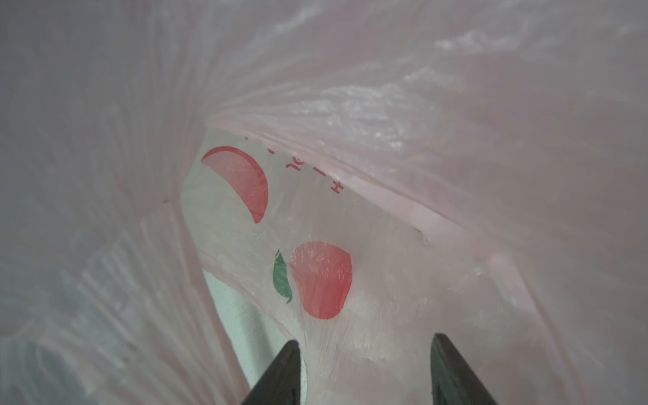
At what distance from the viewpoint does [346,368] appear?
0.18 m

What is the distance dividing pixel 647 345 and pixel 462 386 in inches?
5.98

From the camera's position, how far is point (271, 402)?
0.221ft

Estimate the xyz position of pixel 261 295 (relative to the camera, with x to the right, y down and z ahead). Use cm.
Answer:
(-5.0, 7.1, 21.6)

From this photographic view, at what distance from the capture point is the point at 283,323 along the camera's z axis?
0.660 feet

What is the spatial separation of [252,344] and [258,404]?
0.15 metres

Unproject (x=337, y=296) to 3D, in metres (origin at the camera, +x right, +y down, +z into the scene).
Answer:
(0.011, 0.066, 0.195)

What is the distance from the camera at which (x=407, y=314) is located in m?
0.17

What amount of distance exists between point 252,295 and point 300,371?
14.4 cm

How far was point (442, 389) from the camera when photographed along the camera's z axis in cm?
7.8

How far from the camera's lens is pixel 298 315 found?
20.0 cm

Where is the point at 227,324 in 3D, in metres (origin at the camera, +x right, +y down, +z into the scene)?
(-0.078, 0.094, 0.219)

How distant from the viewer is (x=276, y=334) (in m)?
0.20

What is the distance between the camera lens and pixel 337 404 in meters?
0.17

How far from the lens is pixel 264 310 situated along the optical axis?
211 millimetres
